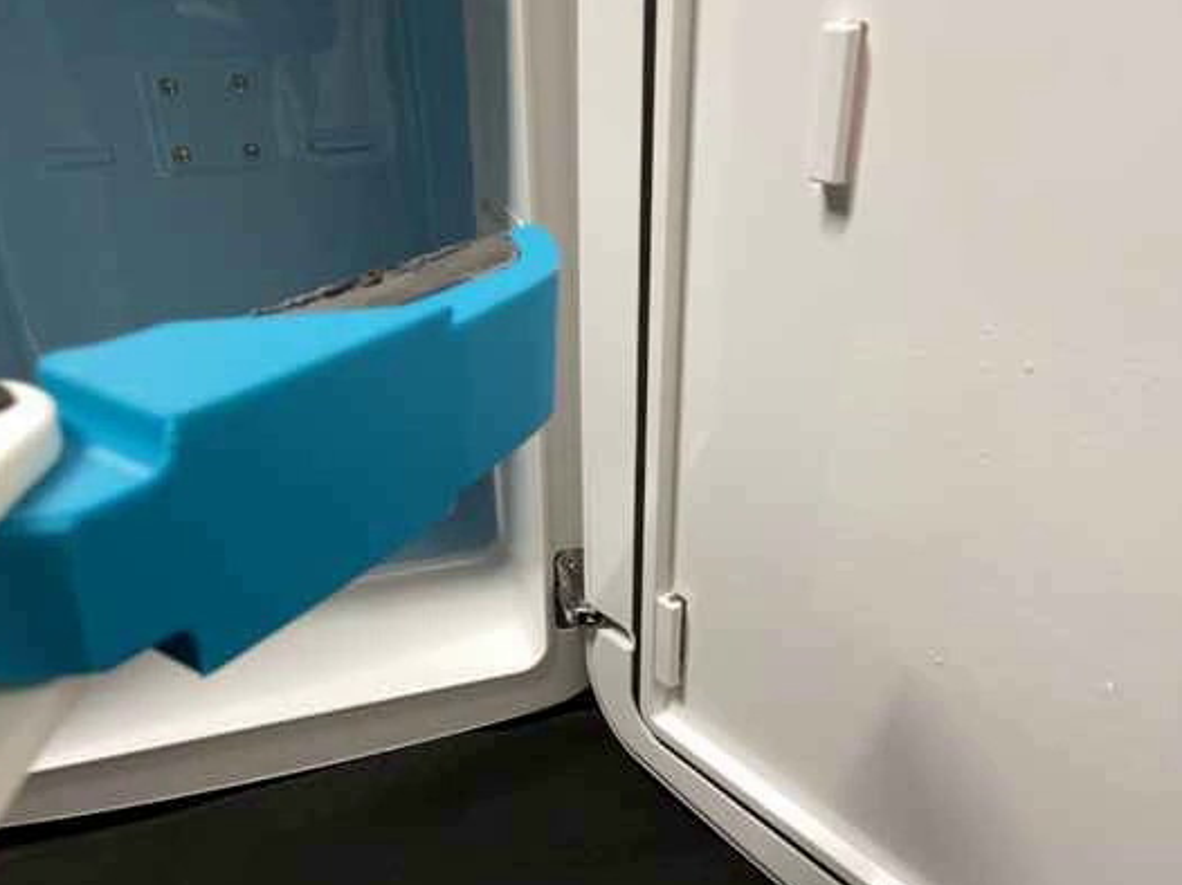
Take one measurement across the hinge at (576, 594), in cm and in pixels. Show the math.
Real size: about 3.0 cm
Endpoints: (572, 548), (580, 626)
Size in pixels = sqrt((580 - 572)^2 + (626 - 548)^2) = 78 px
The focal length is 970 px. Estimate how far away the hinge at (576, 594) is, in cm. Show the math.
Depth = focal length * real size / size in pixels = 970 * 3.0 / 78 = 37.3 cm
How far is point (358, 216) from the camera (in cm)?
48.8
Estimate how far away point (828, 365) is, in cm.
24.4
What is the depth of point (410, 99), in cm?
47.1
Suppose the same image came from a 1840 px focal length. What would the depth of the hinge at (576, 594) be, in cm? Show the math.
Depth = focal length * real size / size in pixels = 1840 * 3.0 / 78 = 70.8 cm
